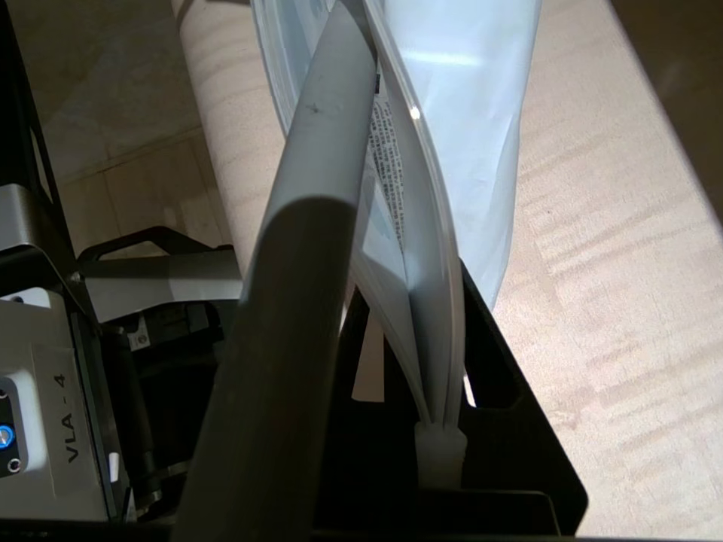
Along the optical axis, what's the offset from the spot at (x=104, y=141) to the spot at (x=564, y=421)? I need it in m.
-0.893
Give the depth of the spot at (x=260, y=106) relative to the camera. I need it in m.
0.228
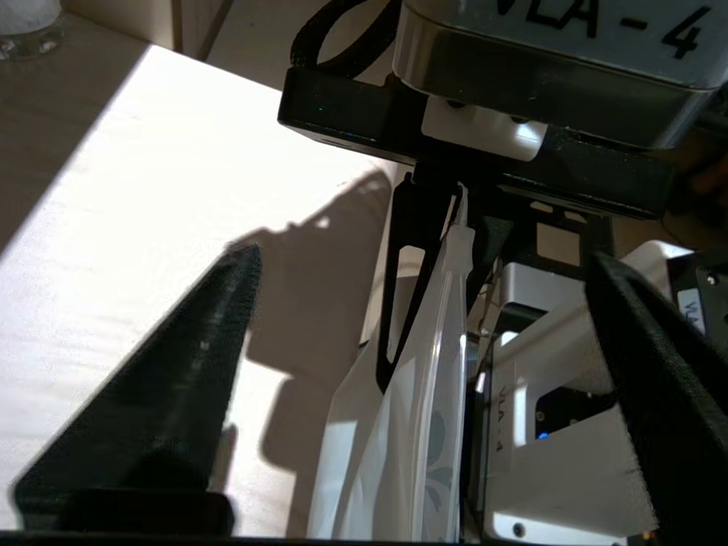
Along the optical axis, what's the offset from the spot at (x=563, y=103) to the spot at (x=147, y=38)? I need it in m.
0.308
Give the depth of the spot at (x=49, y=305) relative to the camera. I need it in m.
0.266
